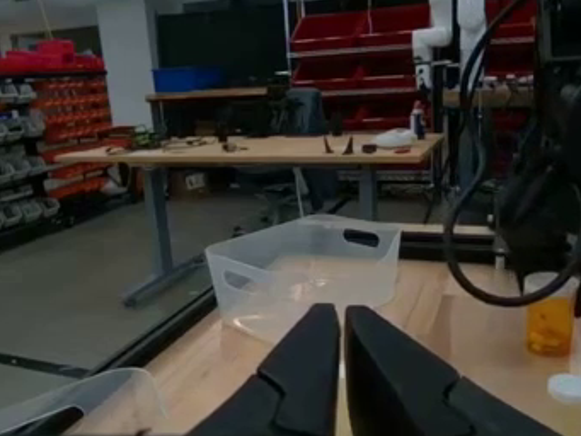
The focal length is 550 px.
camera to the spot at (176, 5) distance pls 231.7in
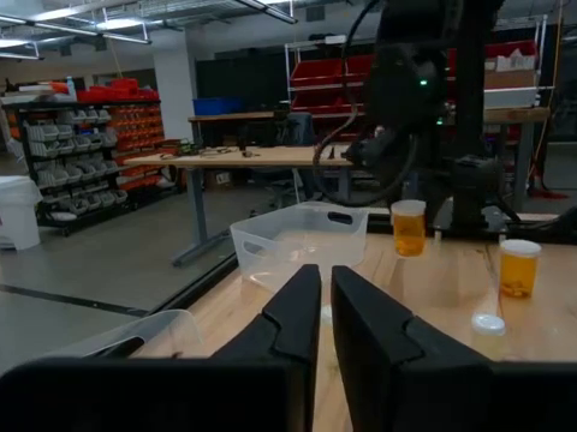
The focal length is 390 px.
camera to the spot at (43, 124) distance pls 153.7in
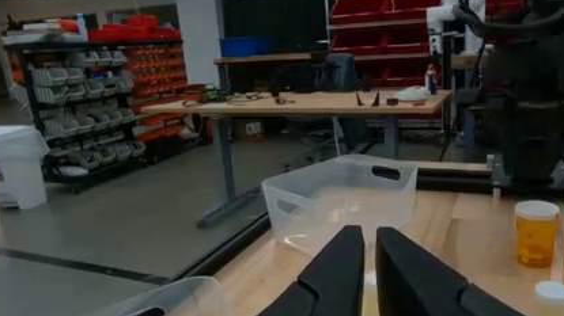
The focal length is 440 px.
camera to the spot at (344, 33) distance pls 174.6in
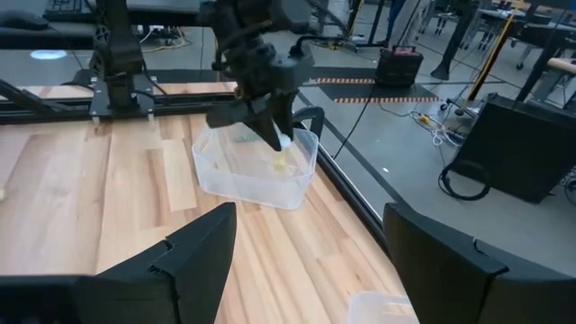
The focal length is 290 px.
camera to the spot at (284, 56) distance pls 14.8in
